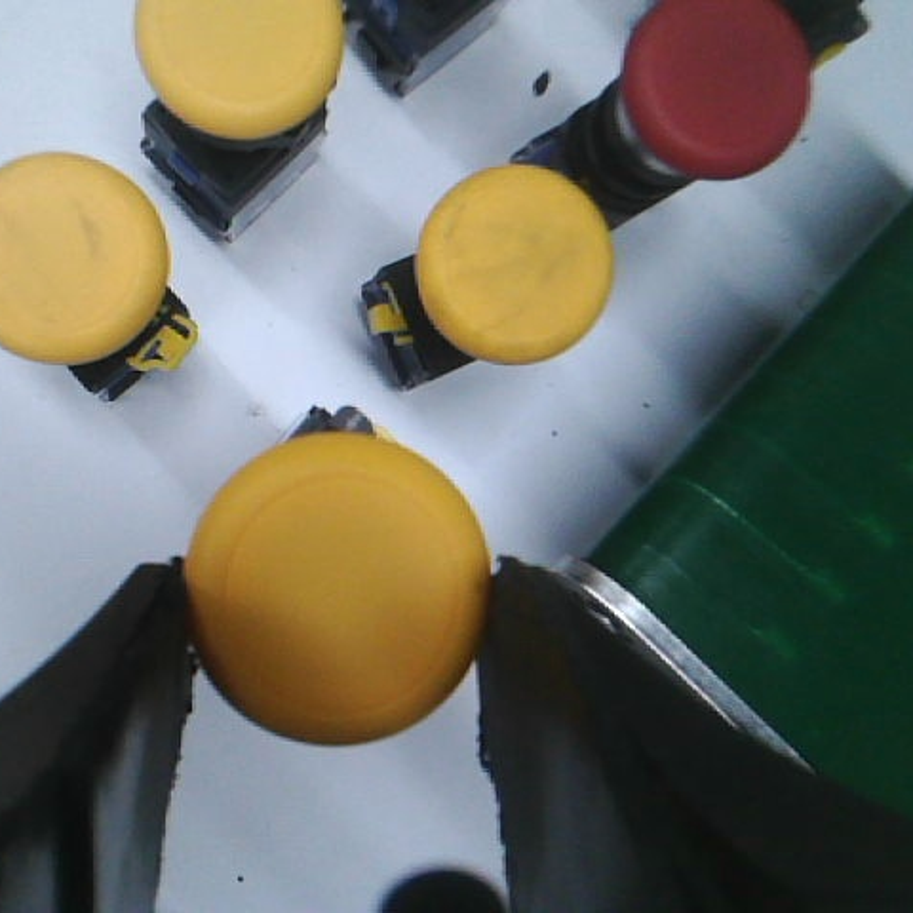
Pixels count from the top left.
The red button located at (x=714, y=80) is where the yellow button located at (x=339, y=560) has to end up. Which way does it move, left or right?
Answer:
Right.
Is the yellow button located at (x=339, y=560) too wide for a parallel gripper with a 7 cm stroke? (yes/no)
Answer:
No.
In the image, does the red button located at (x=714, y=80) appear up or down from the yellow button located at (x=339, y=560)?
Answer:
Up.
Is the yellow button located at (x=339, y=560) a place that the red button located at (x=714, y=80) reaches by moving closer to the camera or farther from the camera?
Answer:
Closer.
